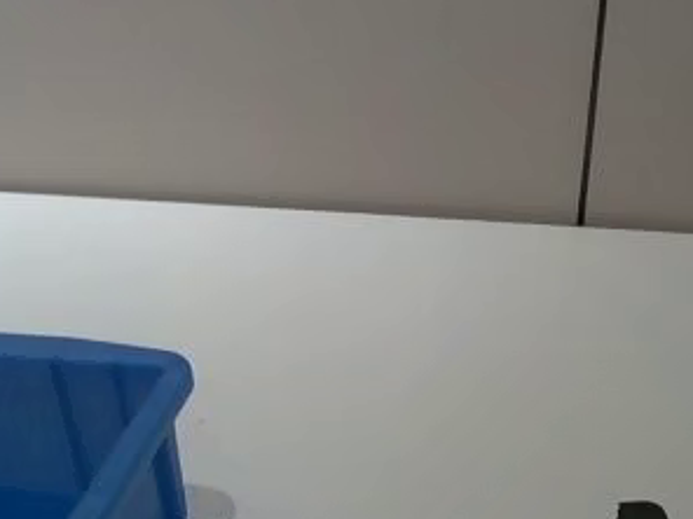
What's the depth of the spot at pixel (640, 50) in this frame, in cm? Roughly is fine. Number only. 51
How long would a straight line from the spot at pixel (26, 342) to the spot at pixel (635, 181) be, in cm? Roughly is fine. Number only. 36
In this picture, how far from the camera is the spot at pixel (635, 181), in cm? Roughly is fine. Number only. 54
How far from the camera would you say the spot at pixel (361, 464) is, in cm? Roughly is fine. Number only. 39
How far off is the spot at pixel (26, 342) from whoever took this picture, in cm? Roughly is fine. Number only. 34
